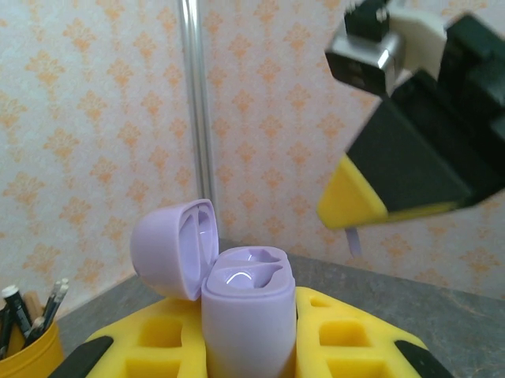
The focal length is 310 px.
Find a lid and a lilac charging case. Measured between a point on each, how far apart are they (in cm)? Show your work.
Lid: at (170, 248), depth ≈ 6.0 cm
Lilac charging case: at (248, 311), depth ≈ 5.7 cm
Difference in the image plane ≈ 1.9 cm
Depth difference = 6.0 - 5.7 = 0.3 cm
Distance = √(difference in the image plane² + depth difference²) = √(1.9² + 0.3²) = 1.9 cm
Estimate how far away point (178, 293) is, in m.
0.063
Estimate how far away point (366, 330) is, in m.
0.063
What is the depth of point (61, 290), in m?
0.312
